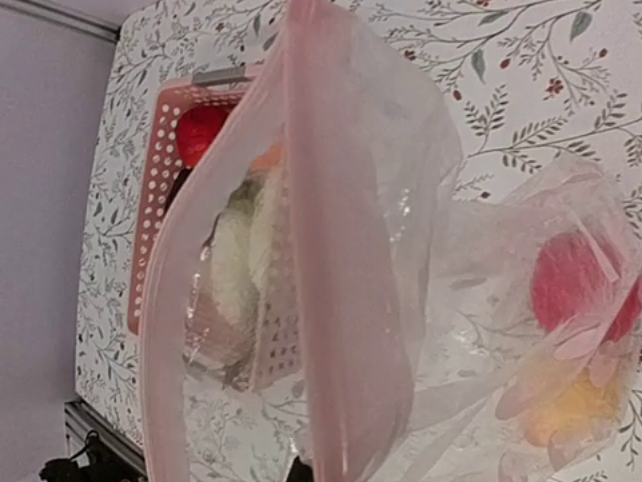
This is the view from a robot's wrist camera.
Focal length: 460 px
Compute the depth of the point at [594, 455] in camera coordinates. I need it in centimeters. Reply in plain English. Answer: From where the picture was taken, the point at [594, 455] is about 28.1 centimeters away.
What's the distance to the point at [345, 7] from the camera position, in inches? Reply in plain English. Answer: In this image, the depth of the point at [345, 7] is roughly 17.1 inches.
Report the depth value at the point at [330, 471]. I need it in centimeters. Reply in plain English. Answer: The range from the camera to the point at [330, 471] is 8.2 centimeters.
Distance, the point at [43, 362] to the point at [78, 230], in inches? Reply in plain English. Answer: The point at [43, 362] and the point at [78, 230] are 10.3 inches apart.
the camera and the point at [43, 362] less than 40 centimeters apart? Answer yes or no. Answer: No
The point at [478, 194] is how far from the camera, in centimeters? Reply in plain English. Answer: Measured from the camera, the point at [478, 194] is 35.0 centimeters away.
